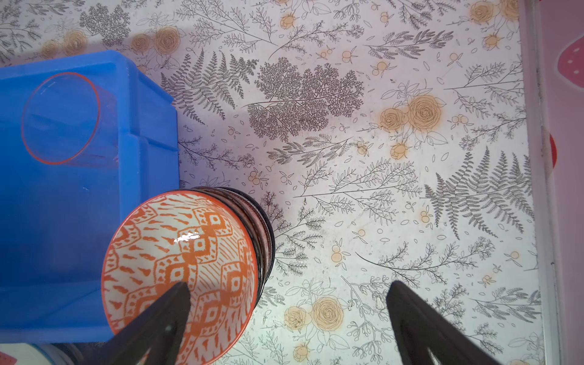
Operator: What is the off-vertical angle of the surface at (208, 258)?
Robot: 88 degrees
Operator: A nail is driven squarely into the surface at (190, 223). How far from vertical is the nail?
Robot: 33 degrees
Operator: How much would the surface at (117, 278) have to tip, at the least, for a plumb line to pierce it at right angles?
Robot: 71 degrees
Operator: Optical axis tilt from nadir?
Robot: 5 degrees
